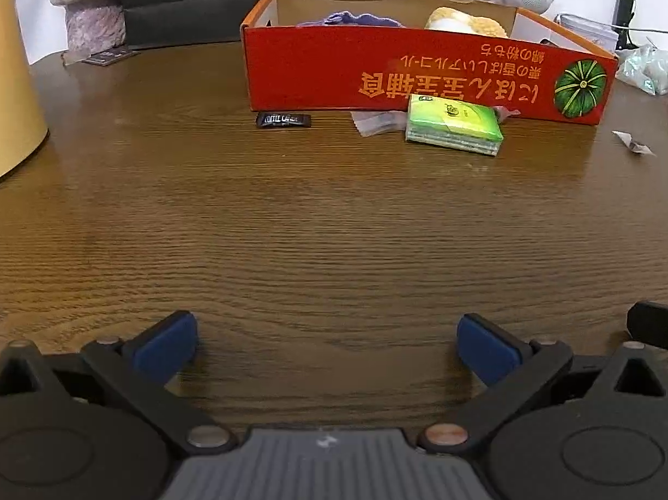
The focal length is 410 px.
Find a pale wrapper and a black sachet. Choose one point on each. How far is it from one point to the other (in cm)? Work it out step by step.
Pale wrapper: at (375, 122), depth ≈ 28.1 cm
Black sachet: at (284, 120), depth ≈ 28.9 cm
Gap in the image plane ≈ 6.5 cm
Depth gap = 28.9 - 28.1 = 0.8 cm
Distance = √(gap in the image plane² + depth gap²) = √(6.5² + 0.8²) = 6.5 cm
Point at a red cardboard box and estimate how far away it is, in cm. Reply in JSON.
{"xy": [386, 80], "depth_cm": 29.1}
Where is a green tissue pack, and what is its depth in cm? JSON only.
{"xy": [455, 125], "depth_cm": 25.3}
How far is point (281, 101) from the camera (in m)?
0.301
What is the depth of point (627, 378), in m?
0.072
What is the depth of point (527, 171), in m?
0.248
